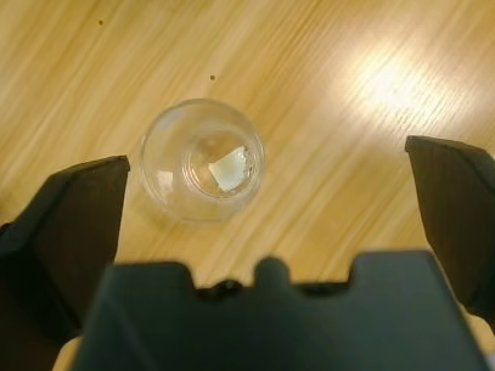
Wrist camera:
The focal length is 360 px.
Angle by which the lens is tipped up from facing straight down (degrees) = 6°
